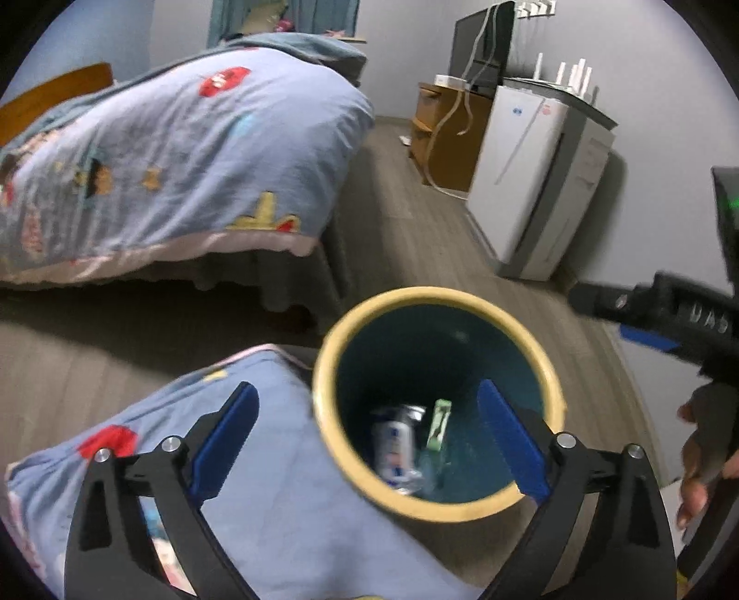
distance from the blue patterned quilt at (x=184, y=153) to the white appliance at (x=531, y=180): 0.756 m
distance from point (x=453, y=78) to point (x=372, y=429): 1.291 m
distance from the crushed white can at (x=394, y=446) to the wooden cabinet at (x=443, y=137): 1.200 m
